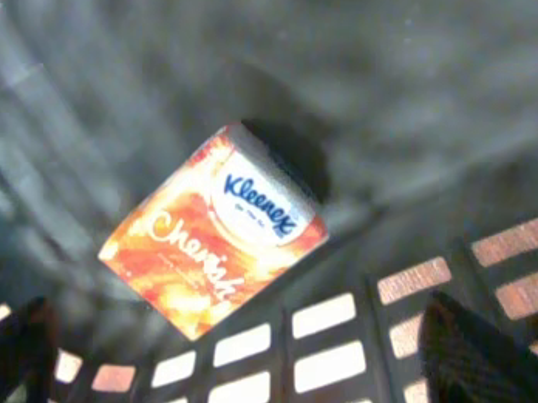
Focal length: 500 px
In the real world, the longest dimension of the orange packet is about 7.4 cm.
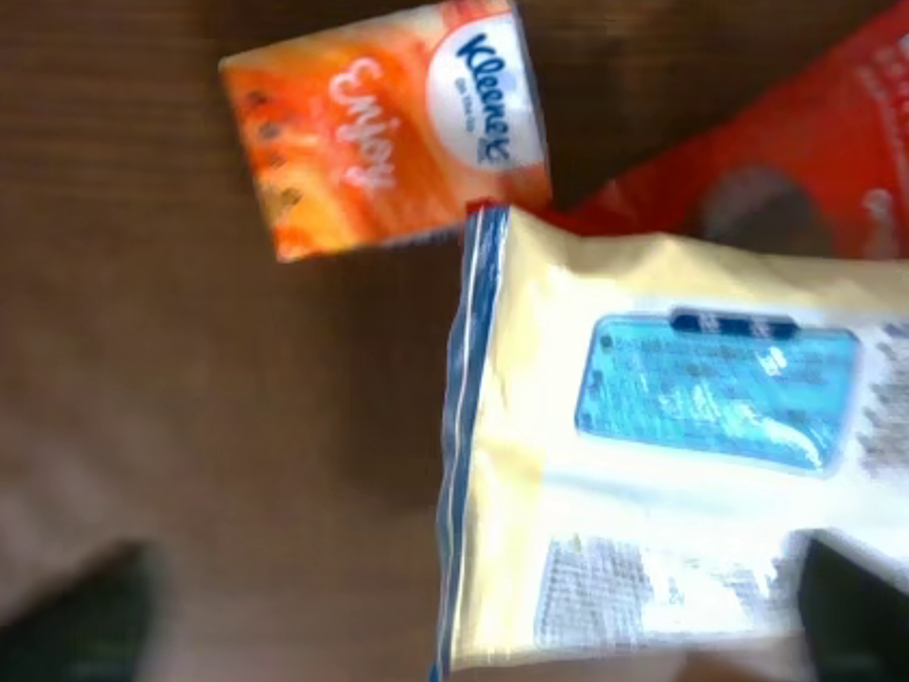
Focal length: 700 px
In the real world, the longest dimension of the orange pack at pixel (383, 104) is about 7.5 cm.
